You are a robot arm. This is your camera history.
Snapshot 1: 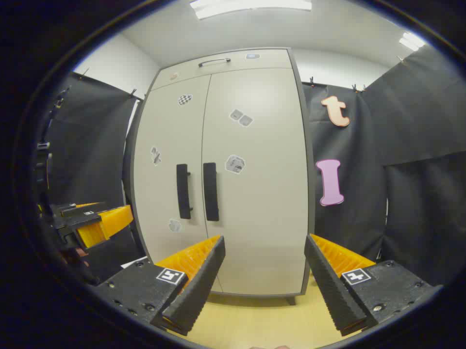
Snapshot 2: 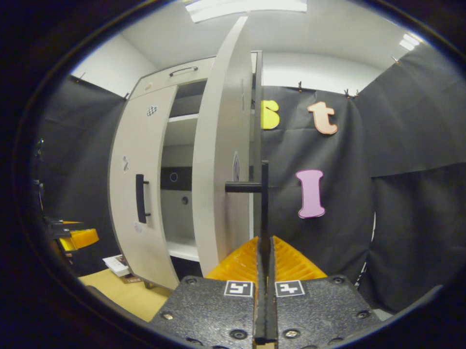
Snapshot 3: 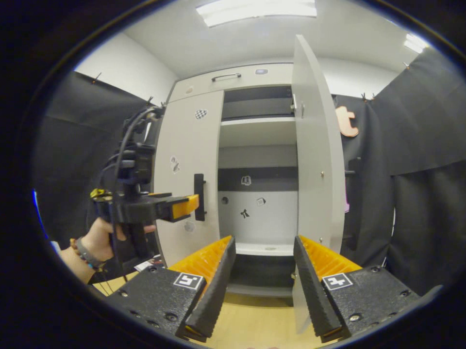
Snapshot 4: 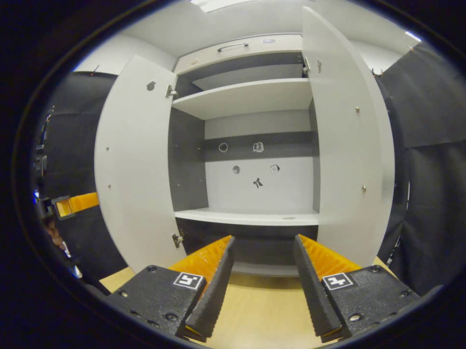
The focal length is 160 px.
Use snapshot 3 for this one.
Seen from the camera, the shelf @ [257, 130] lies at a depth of two hundred thirteen millimetres.
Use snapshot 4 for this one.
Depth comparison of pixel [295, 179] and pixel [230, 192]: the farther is pixel [230, 192].
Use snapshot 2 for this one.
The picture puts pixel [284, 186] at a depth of three hundred forty-seven millimetres.
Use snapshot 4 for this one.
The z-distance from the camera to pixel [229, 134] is two hundred eighty-six millimetres.
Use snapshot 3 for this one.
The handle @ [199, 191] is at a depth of one hundred seventy millimetres.
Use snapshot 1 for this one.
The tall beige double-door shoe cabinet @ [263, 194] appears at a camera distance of three hundred forty millimetres.
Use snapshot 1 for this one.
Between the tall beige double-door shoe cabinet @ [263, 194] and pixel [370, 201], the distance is nine hundred nineteen millimetres.
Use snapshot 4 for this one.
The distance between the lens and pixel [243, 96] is one hundred ninety-six millimetres.
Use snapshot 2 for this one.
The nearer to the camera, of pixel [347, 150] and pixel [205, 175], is pixel [205, 175].
